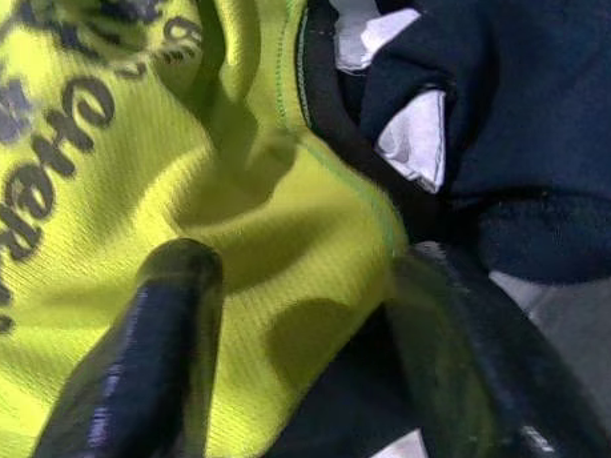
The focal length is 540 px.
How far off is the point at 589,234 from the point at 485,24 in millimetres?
72

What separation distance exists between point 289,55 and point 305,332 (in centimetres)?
10.7

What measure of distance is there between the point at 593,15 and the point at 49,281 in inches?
6.40

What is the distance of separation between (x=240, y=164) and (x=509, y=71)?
83 mm

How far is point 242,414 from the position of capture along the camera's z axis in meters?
0.118

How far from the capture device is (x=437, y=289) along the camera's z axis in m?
0.083

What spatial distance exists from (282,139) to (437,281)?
99mm

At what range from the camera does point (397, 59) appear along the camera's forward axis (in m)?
0.180

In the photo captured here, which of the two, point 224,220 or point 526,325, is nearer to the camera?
point 526,325

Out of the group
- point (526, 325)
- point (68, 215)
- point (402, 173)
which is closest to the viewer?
point (526, 325)

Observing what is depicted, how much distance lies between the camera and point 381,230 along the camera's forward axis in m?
0.143

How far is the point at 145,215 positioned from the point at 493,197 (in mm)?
98

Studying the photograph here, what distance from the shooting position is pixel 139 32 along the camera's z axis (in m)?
0.170

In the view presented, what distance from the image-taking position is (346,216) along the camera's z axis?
0.463ft

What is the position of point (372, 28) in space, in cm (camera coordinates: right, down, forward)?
(2.7, -8.2, 22.3)

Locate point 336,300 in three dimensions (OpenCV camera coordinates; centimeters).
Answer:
(0.7, 1.7, 13.0)

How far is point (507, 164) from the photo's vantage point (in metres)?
0.155

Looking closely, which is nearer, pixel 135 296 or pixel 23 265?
pixel 135 296

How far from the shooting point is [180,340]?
0.067 m

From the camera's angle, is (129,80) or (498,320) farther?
(129,80)

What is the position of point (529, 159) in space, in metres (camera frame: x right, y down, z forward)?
(0.061, -0.019, 0.151)

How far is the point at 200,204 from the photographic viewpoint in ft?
0.431

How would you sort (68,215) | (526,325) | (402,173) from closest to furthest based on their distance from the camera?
(526,325) → (68,215) → (402,173)
